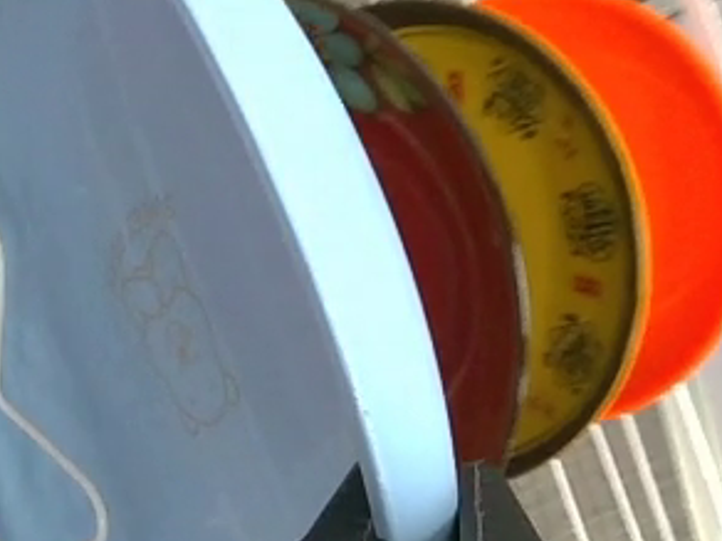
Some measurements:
1. camera to the spot at 30,38 distance pls
[centimetres]
About 18.9 cm
2. Looking at this photo, would you say the spot at 174,250 is nearer to the camera than the spot at 720,369?
Yes
3. Can you tell how far the spot at 50,423 is from the camera (centimetres)?
About 23.2 cm
4. distance from the spot at 174,250 to the spot at 238,448 (centimetres)?
About 3.7 cm
5. how far is the spot at 720,369 from the spot at 579,280 in real life
[centimetres]
About 28.6 cm
6. What depth does the camera see the spot at 238,448 at (centimetres)?
About 17.7 cm
7. Measure the straight-line distance from the spot at 475,497 to the spot at 50,423. [centimetres]
About 14.5 cm
